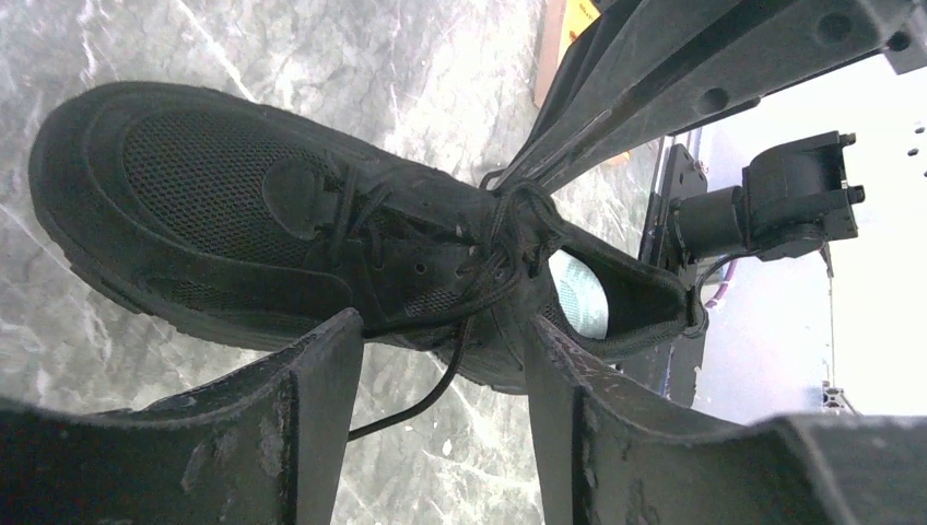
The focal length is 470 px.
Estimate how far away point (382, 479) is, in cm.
23.8
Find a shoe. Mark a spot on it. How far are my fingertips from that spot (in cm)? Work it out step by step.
Where the fingertips would meet: pixel (443, 321), depth ≈ 14.9 cm
Shoe: pixel (236, 219), depth ≈ 15.0 cm
Ahead = object depth − fingertip depth = 15.0 − 14.9 = 0.1 cm
Right of the fingertips ≈ -6.6 cm
Down from the fingertips ≈ -3.2 cm
Distance = √(ahead² + right² + down²) = √(0.1² + (-6.6)² + (-3.2)²) = 7.3 cm
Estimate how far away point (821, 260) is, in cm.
82.5
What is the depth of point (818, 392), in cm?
69.2
